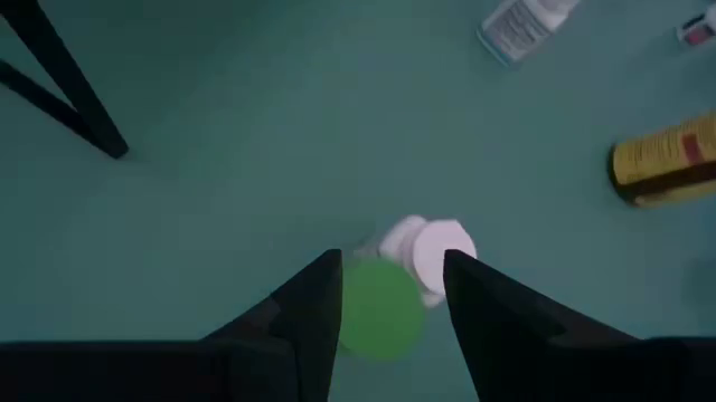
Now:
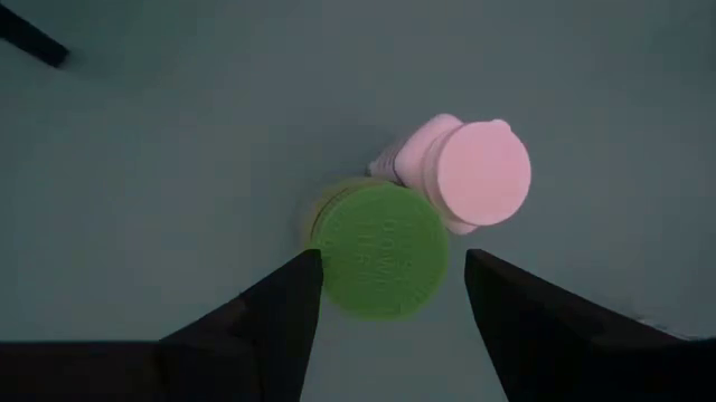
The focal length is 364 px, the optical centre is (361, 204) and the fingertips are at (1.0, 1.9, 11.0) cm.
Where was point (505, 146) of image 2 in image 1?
[458, 238]
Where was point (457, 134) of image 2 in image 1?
[424, 230]
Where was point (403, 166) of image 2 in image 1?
[386, 252]
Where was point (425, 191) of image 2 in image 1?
[404, 269]
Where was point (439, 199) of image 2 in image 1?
[415, 275]
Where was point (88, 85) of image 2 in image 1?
[139, 173]
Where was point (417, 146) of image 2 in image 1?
[396, 238]
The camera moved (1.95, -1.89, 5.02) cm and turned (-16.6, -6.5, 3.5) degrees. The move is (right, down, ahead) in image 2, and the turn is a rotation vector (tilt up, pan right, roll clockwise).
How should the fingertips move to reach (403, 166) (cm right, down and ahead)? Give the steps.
In image 1: (386, 252)
Lens distortion: small
With the camera's turn undone = (386, 252) rotated by (16.6, 6.5, -3.5) degrees = (428, 143)
Disparity in x = 428 - 403 = 25 px
Pixels from centre = 428 - 361 = 67 px
Depth = (focal length * move right - pixels from centre * move ahead) / disparity = (364 * 1.95 - 67 * 5.02) / 25 = (709.8 - 336.34) / 25 = 373.46 / 25 = 14.9 cm
Right of the camera = (x - centre x) * depth / focal length = (403 - 361) * 14.9 / 364 = 1.7 cm
Down from the camera = (y - centre y) * depth / focal length = (166 - 204) * 14.9 / 364 = -1.6 cm
From the fingertips = (right, down, depth) - fingertips = (1.7, -1.6, 14.9) - (1.0, 1.9, 11.0) = (0.7, -3.5, 3.9) cm
Would closing now pinch that exact spot? no
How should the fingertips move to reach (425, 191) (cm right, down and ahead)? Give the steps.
In image 1: (404, 269)
Lens distortion: small
With the camera's turn undone = (404, 269) rotated by (16.6, 6.5, -3.5) degrees = (447, 159)
Disparity in y = 159 - 191 = -32 px
Pixels from centre = 159 - 204 = -45 px
Depth = (focal length * move down - pixels from centre * move ahead) / disparity = (364 * (-1.89) - (-45) * 5.02) / (-32) = (-687.96 - (-225.9)) / (-32) = -462.06 / (-32) = 14.4 cm
Right of the camera = (x - centre x) * depth / focal length = (425 - 361) * 14.4 / 364 = 2.5 cm
Down from the camera = (y - centre y) * depth / focal length = (191 - 204) * 14.4 / 364 = -0.5 cm
From the fingertips = (right, down, depth) - fingertips = (2.5, -0.5, 14.4) - (1.0, 1.9, 11.0) = (1.5, -2.4, 3.4) cm
Would closing now pinch that exact spot? no
